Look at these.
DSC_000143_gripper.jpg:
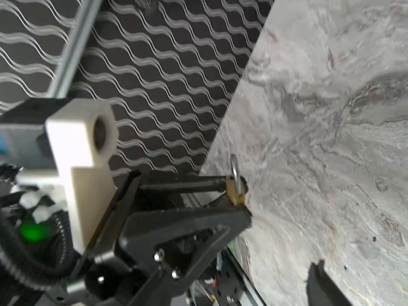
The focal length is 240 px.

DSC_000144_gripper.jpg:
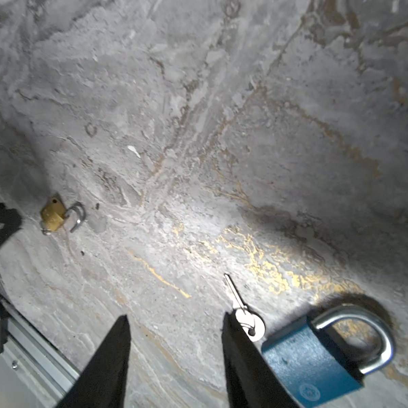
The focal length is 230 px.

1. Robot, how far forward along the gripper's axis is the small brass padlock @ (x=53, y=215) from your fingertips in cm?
13.4 cm.
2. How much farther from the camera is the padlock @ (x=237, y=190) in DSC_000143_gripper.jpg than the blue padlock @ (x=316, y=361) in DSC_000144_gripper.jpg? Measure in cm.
4.4 cm.
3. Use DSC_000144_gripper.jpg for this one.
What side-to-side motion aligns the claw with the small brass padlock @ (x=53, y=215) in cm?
11.8 cm to the left.
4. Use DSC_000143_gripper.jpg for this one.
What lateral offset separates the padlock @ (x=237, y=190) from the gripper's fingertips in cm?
0.1 cm to the right.
